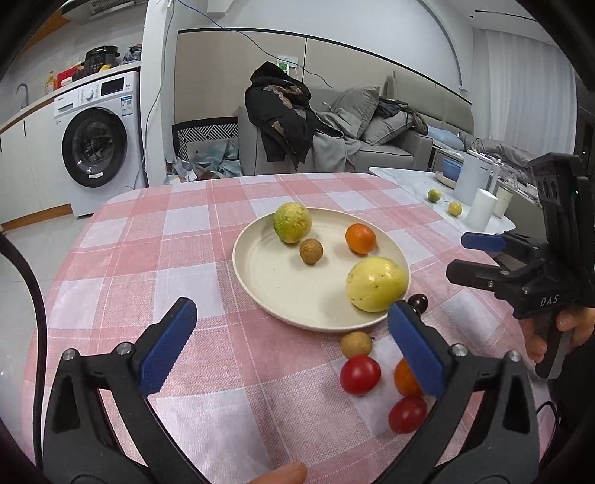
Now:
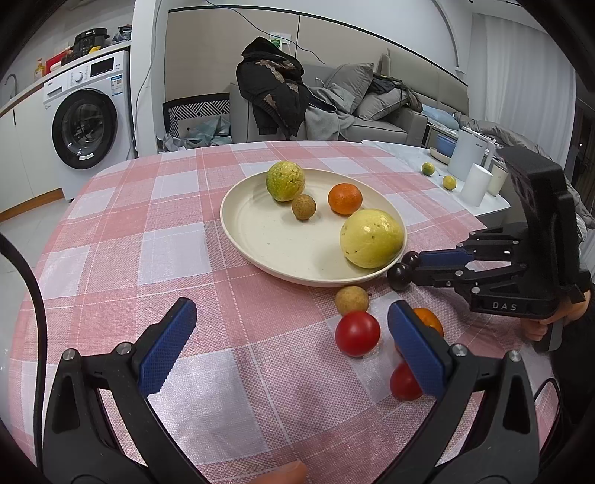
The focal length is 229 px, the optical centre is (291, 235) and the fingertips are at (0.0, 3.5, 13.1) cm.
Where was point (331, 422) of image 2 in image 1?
[334, 452]
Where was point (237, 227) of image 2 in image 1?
[248, 270]
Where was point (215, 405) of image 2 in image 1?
[230, 437]
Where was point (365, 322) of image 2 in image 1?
[367, 364]
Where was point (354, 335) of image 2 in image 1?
[357, 375]
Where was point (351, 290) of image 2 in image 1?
[355, 337]
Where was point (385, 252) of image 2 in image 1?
[388, 299]
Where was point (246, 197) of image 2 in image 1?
[256, 239]
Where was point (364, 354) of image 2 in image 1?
[365, 393]
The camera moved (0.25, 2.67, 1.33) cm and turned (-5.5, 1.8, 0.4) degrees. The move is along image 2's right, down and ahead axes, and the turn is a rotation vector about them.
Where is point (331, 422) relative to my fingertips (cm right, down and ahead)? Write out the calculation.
Same point in image 1: (334, 452)
Lens distortion: too large to triangulate
Depth by eye ~ 12.1 cm
Right of the camera ~ 2.9 cm
Down from the camera ~ 13.5 cm
From the fingertips = (right, down, depth) - fingertips = (2.9, 13.5, 12.1) - (0.0, 3.5, 13.1) = (2.9, 10.0, -1.0) cm
Is that point where the fingertips would close? no
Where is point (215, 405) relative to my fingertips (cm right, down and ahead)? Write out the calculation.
Same point in image 1: (230, 437)
Lens distortion: too large to triangulate
Depth by eye ~ 12.4 cm
Right of the camera ~ -5.4 cm
Down from the camera ~ 12.3 cm
From the fingertips = (right, down, depth) - fingertips = (-5.4, 12.3, 12.4) - (0.0, 3.5, 13.1) = (-5.4, 8.8, -0.7) cm
Is that point where the fingertips would close? no
